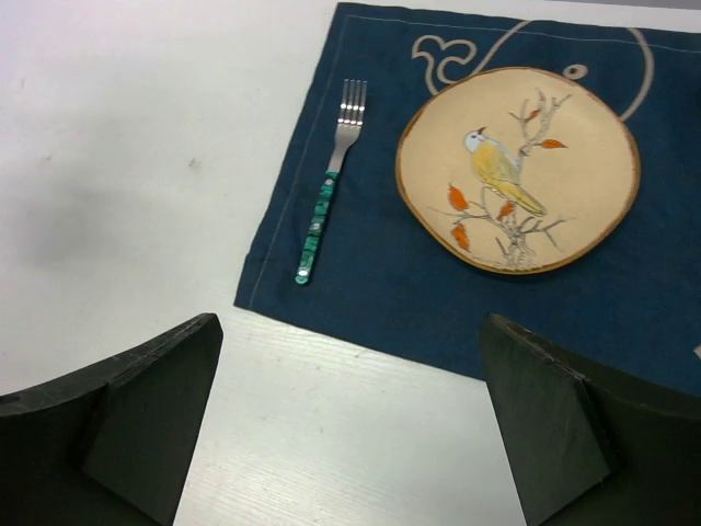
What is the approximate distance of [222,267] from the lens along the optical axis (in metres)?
0.423

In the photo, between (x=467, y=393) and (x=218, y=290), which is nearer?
(x=467, y=393)

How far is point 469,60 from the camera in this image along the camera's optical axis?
441 millimetres

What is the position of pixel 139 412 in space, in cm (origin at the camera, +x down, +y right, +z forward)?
(3.3, -4.6, 9.4)

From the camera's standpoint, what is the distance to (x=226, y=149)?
0.464 m

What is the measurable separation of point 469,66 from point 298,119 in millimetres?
184

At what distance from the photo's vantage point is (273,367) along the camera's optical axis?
38.6cm

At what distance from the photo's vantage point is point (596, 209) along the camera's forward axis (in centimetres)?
36.1

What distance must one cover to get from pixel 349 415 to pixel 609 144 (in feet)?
1.064

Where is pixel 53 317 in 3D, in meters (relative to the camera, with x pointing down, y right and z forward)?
(0.058, -0.304, 0.441)

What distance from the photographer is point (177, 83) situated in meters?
0.503

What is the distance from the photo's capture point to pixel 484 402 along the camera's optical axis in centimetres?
34.7

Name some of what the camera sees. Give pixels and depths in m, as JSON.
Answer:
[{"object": "fork", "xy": [323, 203], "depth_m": 0.413}, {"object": "navy placemat", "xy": [372, 285], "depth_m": 0.388}, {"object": "round tan plate", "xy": [515, 170], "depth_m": 0.389}]

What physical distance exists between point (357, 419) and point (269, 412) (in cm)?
7.7

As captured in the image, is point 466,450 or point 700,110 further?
point 700,110

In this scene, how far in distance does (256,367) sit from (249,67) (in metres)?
0.336

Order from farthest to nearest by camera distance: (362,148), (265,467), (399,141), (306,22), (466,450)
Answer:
(306,22), (362,148), (399,141), (265,467), (466,450)

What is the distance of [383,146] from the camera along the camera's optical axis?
42.8cm
